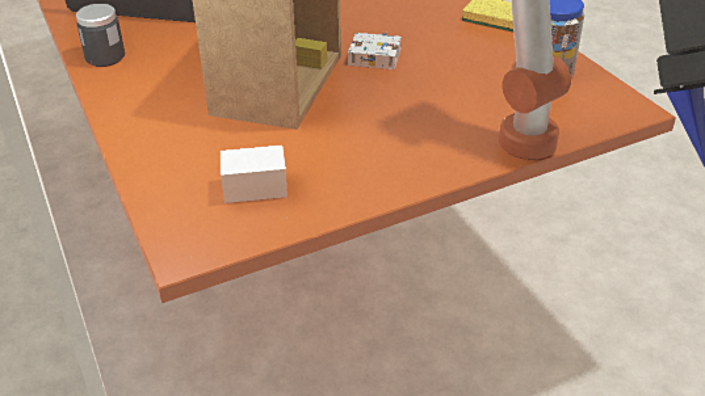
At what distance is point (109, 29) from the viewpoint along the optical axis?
4.756 feet

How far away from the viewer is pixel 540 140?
4.062 feet

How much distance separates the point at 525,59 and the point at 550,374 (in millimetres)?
804

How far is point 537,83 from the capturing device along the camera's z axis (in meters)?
1.18

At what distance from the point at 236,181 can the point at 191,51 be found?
1.537 ft

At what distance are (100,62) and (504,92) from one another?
0.74 m

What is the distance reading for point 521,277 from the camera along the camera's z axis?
194.7 centimetres

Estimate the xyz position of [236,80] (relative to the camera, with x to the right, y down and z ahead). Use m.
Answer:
(-0.185, -0.188, 1.301)

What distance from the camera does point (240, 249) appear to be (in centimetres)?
111.0

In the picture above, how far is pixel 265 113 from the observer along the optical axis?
4.350 feet

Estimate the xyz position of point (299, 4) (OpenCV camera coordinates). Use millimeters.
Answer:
(-94, -347, 1452)

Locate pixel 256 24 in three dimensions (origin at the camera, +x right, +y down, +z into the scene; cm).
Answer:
(-14.5, -26.3, 122.3)

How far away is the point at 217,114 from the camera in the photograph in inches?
53.42

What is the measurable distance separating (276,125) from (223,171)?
0.20 metres

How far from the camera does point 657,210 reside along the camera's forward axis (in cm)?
212.8

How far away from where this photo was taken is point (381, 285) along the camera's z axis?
1.93m
